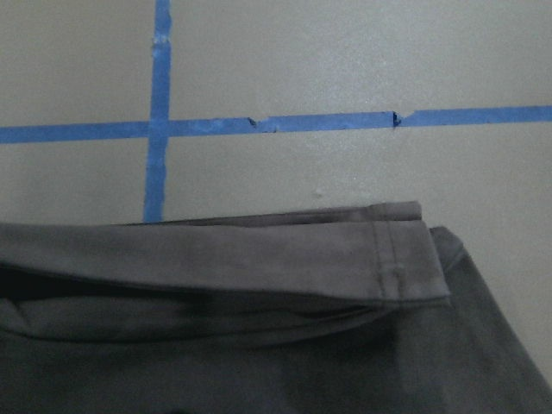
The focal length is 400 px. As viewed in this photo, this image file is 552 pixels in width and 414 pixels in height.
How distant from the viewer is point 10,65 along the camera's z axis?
22.4cm

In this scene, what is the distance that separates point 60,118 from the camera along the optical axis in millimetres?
211

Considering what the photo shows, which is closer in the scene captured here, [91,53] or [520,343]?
[520,343]

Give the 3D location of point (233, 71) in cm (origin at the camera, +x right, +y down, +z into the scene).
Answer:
(-2.5, -7.6, 22.6)

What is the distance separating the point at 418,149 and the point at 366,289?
0.082 meters

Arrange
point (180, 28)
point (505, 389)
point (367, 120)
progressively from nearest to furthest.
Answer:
point (505, 389) < point (367, 120) < point (180, 28)

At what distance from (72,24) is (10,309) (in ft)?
0.541

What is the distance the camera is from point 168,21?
239 mm

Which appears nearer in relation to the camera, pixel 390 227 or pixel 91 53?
pixel 390 227

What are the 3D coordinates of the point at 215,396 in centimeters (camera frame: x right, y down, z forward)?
(-2.6, 8.1, 16.8)

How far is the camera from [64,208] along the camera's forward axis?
0.632 feet

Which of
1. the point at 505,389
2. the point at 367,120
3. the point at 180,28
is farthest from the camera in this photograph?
the point at 180,28

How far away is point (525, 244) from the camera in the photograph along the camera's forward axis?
19.4 cm

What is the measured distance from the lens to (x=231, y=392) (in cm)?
16.9

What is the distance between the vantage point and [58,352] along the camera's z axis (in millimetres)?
173

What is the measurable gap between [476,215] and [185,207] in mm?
144

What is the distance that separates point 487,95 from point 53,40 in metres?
0.252

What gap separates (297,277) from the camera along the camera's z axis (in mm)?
179

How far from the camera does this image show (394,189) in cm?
20.2

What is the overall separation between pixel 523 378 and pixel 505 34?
0.647 feet

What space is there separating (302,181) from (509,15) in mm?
179

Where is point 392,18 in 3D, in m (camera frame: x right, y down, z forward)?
(0.071, -0.115, 0.246)

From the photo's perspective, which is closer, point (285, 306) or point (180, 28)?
point (285, 306)
